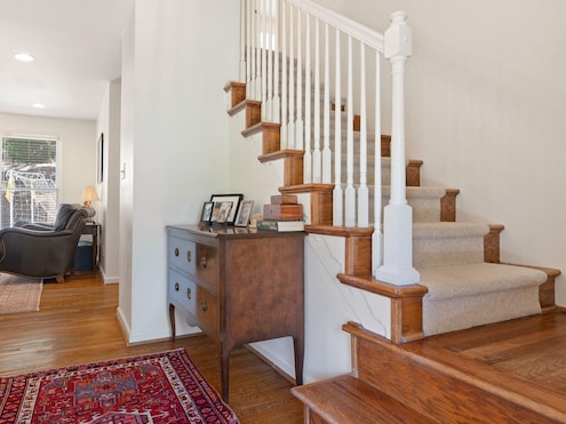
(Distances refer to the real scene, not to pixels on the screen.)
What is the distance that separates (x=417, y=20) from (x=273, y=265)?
1982 millimetres

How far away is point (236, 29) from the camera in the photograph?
115 inches

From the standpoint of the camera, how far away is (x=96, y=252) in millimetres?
5108

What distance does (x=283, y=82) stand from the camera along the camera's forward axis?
7.58 ft

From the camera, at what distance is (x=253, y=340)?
6.05 feet

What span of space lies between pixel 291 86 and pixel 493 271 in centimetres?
143

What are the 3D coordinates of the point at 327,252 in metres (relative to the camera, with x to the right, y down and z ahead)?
(0.21, 0.19, 1.83)

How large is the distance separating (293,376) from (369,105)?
204cm

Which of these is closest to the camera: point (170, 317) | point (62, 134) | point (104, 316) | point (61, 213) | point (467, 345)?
point (467, 345)

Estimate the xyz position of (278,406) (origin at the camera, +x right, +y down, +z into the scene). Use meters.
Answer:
(-0.03, 0.92, 1.79)

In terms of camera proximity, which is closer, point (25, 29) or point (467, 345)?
point (467, 345)

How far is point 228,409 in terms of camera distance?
5.57ft

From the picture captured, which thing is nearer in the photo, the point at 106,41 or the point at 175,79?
the point at 175,79

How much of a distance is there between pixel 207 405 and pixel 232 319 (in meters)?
0.41

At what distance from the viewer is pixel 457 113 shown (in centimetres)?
236

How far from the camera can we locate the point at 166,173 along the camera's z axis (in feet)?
8.69

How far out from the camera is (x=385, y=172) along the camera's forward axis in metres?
2.48

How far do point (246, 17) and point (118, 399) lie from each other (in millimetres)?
2689

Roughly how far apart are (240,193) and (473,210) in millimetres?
1475

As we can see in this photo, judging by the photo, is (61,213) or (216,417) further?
(61,213)

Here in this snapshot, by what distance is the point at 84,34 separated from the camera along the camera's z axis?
10.2ft

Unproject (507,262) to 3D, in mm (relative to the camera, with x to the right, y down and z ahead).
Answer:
(1218, 275, 2153)

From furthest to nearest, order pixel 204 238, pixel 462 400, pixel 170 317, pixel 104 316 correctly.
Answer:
pixel 104 316
pixel 170 317
pixel 204 238
pixel 462 400
